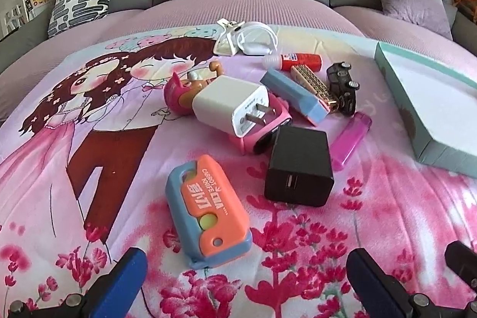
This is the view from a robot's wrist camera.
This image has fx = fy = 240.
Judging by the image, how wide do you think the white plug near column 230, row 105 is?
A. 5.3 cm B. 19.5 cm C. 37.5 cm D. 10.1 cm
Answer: A
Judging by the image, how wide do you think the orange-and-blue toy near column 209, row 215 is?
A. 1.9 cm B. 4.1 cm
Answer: B
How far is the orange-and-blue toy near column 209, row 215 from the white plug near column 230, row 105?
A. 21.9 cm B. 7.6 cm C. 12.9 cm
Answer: B
